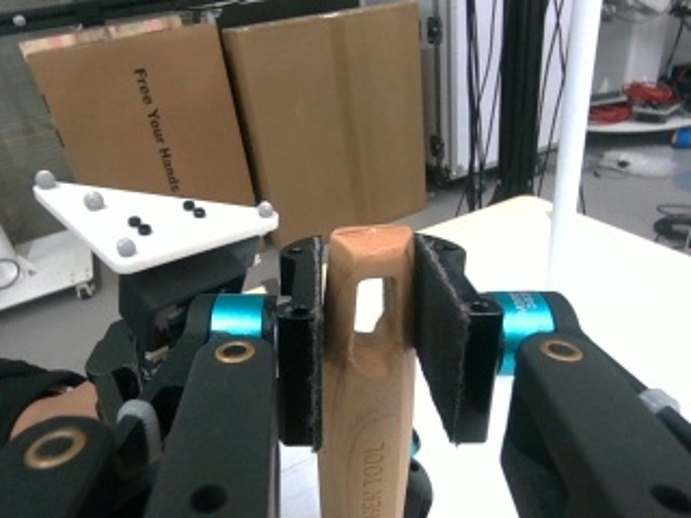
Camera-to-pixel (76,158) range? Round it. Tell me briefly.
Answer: Maybe 1.5 meters.
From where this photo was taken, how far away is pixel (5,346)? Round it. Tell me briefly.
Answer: 1.6 meters.
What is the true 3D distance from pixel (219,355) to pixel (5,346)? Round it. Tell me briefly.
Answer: roughly 2.0 meters
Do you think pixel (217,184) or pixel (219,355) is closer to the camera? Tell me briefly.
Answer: pixel (219,355)
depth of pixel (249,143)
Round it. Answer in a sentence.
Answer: It's about 1.8 meters away.
